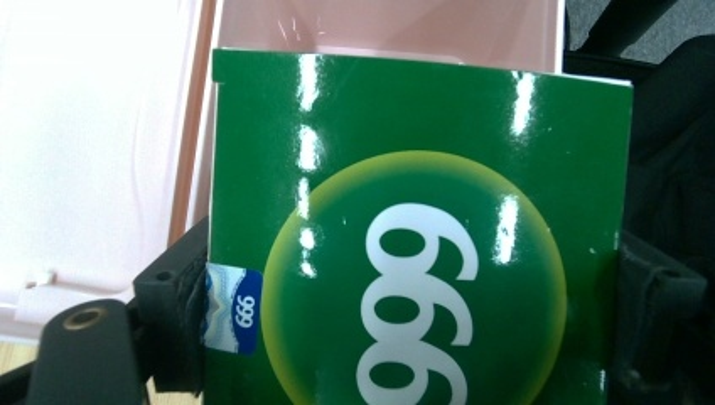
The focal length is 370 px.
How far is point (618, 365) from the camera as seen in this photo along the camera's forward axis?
7.0 cm

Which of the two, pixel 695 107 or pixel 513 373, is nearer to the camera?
pixel 513 373

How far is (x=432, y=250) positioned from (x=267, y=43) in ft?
0.69

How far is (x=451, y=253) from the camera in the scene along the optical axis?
69mm

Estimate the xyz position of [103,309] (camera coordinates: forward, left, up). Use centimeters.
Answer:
(6.4, 4.5, -1.9)

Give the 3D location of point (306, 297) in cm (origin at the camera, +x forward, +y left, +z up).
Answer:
(7.0, 1.0, -1.8)

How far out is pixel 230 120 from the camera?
0.226 ft

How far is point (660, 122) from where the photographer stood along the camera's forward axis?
0.990ft

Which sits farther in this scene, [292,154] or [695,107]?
[695,107]

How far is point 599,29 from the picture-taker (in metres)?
0.48

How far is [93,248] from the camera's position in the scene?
183 millimetres

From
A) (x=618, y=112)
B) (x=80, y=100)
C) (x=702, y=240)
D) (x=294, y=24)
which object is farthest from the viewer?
(x=702, y=240)

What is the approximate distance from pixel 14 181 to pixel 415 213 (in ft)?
0.75

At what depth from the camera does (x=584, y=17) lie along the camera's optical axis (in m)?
0.85

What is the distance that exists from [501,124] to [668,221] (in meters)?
0.33

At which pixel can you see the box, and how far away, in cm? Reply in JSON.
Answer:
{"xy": [422, 253], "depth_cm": 6.9}

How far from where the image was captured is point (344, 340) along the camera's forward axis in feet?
0.23

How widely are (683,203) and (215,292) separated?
1.245 ft
